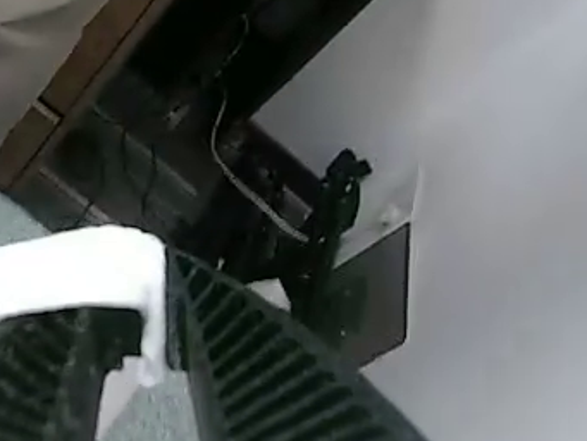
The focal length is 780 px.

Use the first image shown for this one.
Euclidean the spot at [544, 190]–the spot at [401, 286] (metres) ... 0.26
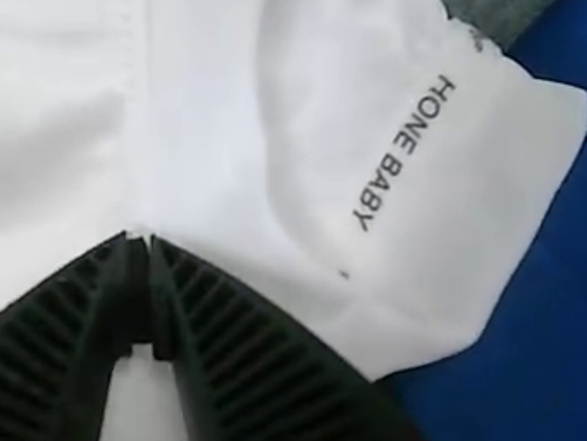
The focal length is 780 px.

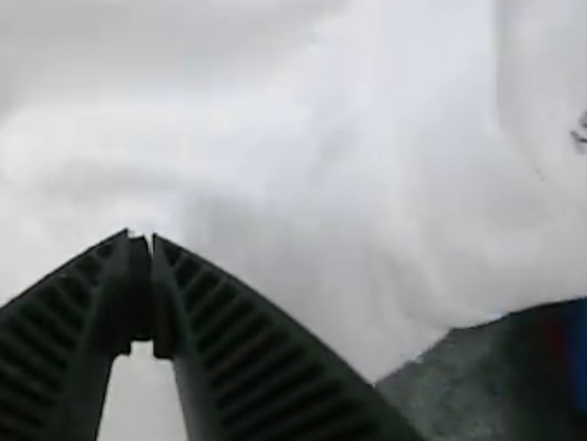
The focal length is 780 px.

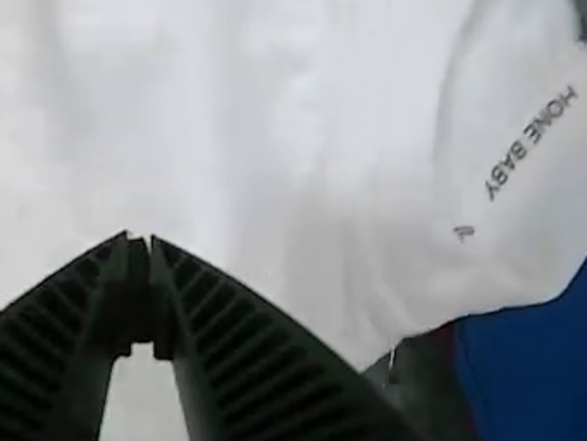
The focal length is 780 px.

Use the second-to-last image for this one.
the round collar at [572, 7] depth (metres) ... 0.14
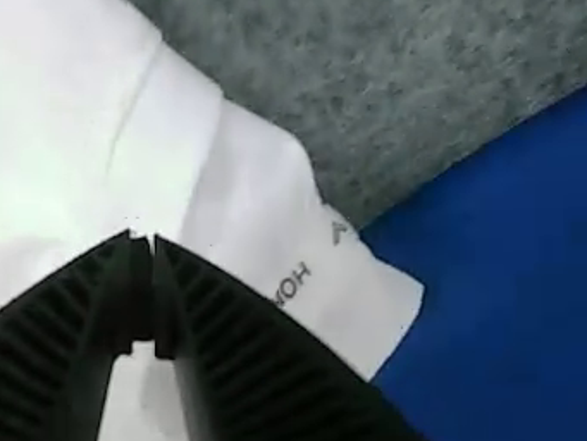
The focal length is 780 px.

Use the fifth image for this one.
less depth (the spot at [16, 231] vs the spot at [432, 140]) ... spot at [16, 231]
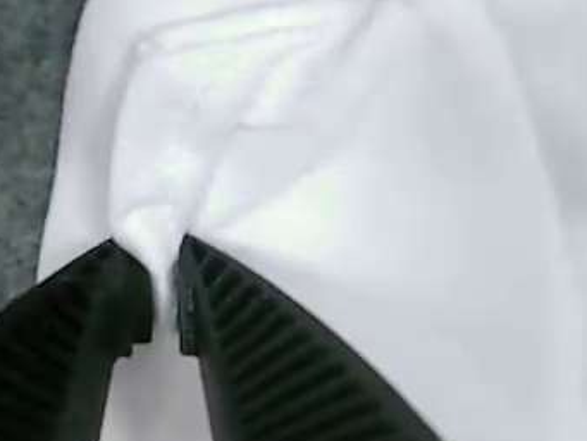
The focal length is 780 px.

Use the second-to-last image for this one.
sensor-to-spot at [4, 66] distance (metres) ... 0.15
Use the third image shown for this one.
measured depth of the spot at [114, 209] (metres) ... 0.14
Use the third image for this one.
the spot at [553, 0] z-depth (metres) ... 0.14
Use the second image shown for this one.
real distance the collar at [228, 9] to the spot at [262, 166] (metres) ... 0.03
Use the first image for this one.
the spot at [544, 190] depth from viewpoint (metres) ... 1.11
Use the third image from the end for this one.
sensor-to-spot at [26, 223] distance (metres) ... 0.18
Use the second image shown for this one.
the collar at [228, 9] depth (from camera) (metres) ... 0.13
